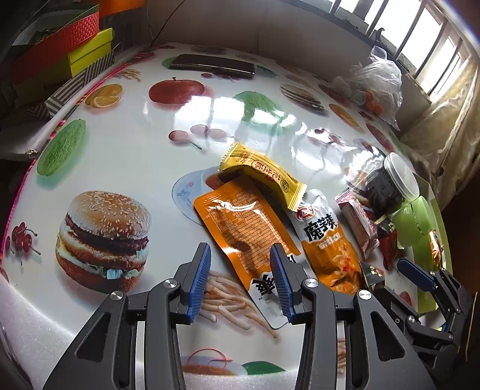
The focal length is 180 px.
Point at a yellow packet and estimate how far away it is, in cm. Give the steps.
Position in the image: (240, 157)
Opposite edges: (225, 154), (302, 196)
Size in pixels = sqrt((302 - 225)**2 + (196 - 154)**2) = 88 px
Physical size ~ 8.0 cm
Distance from the camera = focal length * physical size / size in pixels = 180 * 8.0 / 88 = 16.4 cm
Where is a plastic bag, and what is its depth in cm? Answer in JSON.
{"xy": [372, 87], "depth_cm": 32.8}
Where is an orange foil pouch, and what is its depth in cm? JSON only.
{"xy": [235, 213], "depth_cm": 14.4}
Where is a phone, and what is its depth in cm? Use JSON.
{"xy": [212, 64], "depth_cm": 27.5}
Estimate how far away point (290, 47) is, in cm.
38.2
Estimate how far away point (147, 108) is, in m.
0.192
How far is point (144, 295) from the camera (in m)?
0.071
